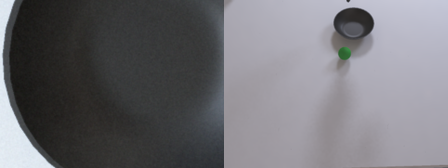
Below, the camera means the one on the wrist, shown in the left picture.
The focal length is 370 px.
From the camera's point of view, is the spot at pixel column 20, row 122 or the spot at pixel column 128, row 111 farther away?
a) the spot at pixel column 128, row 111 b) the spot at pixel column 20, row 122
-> a)
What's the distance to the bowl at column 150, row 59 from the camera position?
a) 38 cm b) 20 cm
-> b)
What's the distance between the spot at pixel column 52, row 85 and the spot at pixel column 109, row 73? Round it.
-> 3 cm
